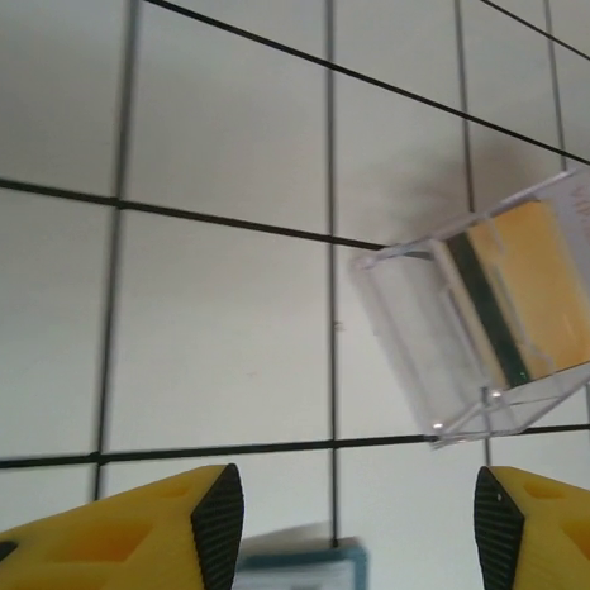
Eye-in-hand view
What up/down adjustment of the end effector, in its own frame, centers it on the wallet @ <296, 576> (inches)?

Down 4.7 in.

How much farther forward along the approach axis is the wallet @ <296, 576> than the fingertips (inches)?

2.6 in.

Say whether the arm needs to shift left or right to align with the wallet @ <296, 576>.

Left.

